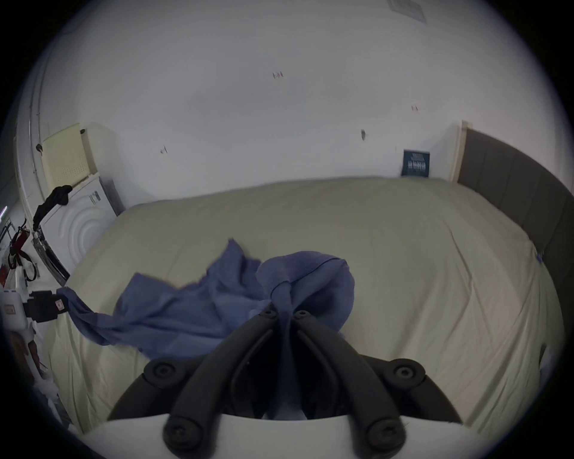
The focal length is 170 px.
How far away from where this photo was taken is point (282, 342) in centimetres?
8.5

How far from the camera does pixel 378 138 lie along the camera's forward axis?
61.4 centimetres

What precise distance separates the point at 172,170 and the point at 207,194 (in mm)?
288

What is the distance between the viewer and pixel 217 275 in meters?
0.292

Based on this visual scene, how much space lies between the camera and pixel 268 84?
1.678ft

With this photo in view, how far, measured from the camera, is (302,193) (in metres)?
0.575

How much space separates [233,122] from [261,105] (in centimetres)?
14.4

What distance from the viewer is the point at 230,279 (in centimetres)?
28.1

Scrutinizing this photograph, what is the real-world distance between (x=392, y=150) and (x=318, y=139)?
1.179 ft

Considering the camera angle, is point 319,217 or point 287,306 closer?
point 287,306

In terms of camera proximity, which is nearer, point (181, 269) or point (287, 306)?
point (287, 306)

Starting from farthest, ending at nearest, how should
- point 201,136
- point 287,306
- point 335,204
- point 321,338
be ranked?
point 201,136
point 335,204
point 287,306
point 321,338

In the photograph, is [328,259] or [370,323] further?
[370,323]

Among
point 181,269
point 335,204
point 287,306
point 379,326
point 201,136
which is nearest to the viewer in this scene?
point 287,306

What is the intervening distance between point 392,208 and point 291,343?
1.597 feet

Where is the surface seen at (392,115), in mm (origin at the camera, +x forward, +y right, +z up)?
(539, 463, 502)

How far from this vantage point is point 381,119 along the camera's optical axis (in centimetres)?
55.8

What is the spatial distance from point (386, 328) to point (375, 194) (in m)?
0.450

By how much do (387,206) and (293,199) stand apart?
0.297 meters

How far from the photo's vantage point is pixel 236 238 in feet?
1.358

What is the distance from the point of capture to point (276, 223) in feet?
1.469

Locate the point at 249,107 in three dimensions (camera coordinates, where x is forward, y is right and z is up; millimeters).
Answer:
(570, -156, 503)

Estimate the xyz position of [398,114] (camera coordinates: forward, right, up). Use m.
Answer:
(0.530, 0.491, 0.511)
